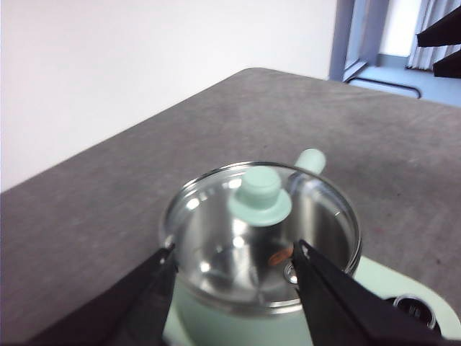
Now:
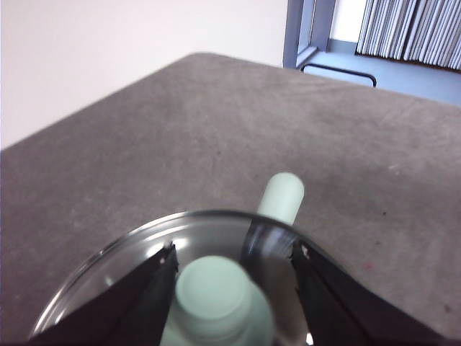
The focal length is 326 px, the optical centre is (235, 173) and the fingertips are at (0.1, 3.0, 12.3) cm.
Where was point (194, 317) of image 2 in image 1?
[251, 185]
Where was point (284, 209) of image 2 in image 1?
[311, 167]
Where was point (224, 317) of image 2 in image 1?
[267, 186]
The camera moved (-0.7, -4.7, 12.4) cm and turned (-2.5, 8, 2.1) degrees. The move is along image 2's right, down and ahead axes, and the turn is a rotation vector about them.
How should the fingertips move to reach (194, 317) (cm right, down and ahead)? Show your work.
In image 1: (251, 185)
Lens distortion: small
Without the rotation = (251, 185) rotated by (2.5, -8, -2.1) degrees = (206, 171)
Parallax in y = 171 - 317 = -146 px
Pixels from centre = 171 - 173 = -2 px
Depth = (focal length * move down - pixels from centre * move ahead) / parallax = (326 * (-4.7) - (-2) * 12.4) / (-146) = (-1532.2 - (-24.8)) / (-146) = -1507.4 / (-146) = 10.3 cm
Right of the camera = (x - centre x) * depth / focal length = (194 - 235) * 10.3 / 326 = -1.3 cm
Down from the camera = (y - centre y) * depth / focal length = (317 - 173) * 10.3 / 326 = 4.5 cm
From the fingertips = (right, down, depth) - fingertips = (-1.3, 4.5, 10.3) - (0.1, 3.0, 12.3) = (-1.4, 1.5, -2.0) cm
Would closing now pinch that exact spot? yes
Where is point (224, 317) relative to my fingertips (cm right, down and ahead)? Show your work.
In image 1: (267, 186)
Lens distortion: small
Without the rotation = (267, 186) rotated by (2.5, -8, -2.1) degrees = (222, 171)
Parallax in y = 171 - 317 = -146 px
Pixels from centre = 171 - 173 = -2 px
Depth = (focal length * move down - pixels from centre * move ahead) / parallax = (326 * (-4.7) - (-2) * 12.4) / (-146) = (-1532.2 - (-24.8)) / (-146) = -1507.4 / (-146) = 10.3 cm
Right of the camera = (x - centre x) * depth / focal length = (224 - 235) * 10.3 / 326 = -0.3 cm
Down from the camera = (y - centre y) * depth / focal length = (317 - 173) * 10.3 / 326 = 4.5 cm
From the fingertips = (right, down, depth) - fingertips = (-0.3, 4.5, 10.3) - (0.1, 3.0, 12.3) = (-0.4, 1.5, -2.0) cm
Would closing now pinch that exact spot? yes
